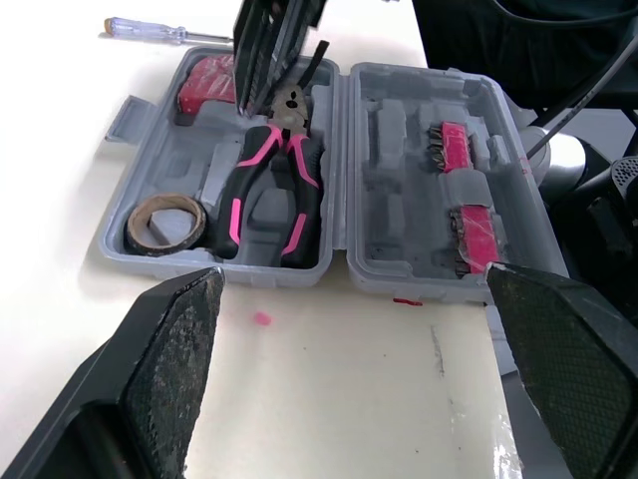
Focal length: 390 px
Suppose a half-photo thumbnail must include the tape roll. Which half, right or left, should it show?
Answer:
Left
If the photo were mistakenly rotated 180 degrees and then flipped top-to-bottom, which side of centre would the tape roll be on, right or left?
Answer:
Right
